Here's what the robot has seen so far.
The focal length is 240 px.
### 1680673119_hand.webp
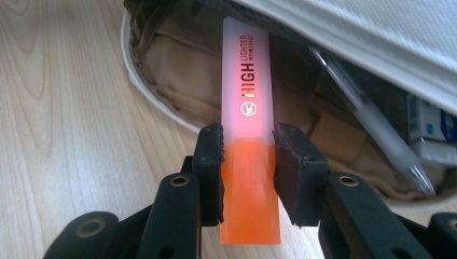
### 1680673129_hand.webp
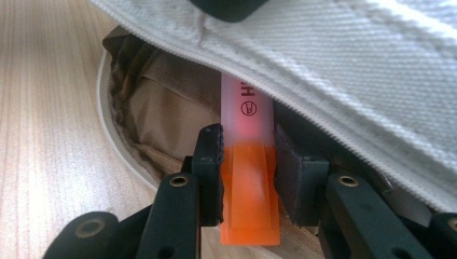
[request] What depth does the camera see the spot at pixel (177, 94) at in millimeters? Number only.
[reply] 129
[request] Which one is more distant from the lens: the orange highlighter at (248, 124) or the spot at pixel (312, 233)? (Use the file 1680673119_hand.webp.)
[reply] spot at pixel (312, 233)
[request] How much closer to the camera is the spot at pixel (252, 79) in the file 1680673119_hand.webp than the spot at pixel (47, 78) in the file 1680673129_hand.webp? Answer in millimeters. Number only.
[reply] 48
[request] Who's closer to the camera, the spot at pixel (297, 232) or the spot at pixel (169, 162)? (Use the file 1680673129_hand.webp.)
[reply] spot at pixel (297, 232)
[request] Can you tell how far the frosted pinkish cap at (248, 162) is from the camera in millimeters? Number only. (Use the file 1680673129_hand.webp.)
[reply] 84
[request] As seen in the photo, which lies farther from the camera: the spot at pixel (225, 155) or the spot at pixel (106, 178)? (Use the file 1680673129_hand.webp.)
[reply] spot at pixel (106, 178)
